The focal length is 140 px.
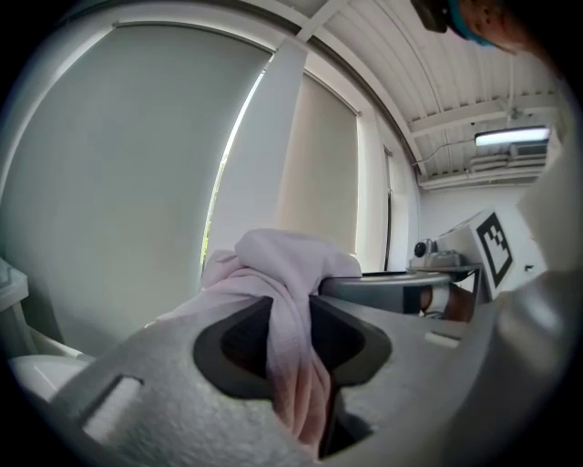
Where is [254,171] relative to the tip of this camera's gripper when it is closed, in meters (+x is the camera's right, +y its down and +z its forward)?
(-0.135, -0.253, 0.333)

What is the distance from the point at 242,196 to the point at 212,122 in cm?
44.2

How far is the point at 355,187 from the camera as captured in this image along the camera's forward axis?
105.8 centimetres

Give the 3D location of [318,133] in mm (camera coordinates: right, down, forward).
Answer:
(186, -673, 839)

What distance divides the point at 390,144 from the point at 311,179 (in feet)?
5.428

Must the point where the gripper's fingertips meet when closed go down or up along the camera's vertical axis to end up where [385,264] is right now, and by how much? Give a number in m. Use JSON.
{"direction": "down", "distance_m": 0.382}

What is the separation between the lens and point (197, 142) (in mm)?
461

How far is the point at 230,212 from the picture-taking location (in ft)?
1.321

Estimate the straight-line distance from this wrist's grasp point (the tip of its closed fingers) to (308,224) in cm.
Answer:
67.9

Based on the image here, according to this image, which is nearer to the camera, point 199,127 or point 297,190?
point 199,127

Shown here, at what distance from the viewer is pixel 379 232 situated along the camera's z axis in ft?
2.996

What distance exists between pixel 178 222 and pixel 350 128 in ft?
4.933

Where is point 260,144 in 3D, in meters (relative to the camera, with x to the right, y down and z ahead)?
(-0.113, -0.315, 0.454)

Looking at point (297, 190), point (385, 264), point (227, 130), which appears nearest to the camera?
point (227, 130)

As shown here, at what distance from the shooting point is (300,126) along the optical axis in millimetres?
753

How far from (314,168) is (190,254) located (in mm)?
799

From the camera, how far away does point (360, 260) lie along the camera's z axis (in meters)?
0.995

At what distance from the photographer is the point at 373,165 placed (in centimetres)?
101.0

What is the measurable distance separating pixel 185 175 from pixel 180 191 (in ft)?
0.216

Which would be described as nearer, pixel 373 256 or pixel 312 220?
pixel 312 220

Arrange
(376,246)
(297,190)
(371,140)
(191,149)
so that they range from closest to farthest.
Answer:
(191,149)
(297,190)
(376,246)
(371,140)

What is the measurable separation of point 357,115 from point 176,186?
172.6 cm

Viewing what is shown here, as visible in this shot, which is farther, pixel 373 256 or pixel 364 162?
pixel 364 162

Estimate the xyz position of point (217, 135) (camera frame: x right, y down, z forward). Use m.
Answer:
(-0.335, -0.427, 0.505)

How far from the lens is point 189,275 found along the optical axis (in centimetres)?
45.2

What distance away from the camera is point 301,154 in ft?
2.476

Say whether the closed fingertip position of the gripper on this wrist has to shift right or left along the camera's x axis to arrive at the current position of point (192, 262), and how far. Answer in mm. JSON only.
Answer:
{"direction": "left", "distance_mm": 394}
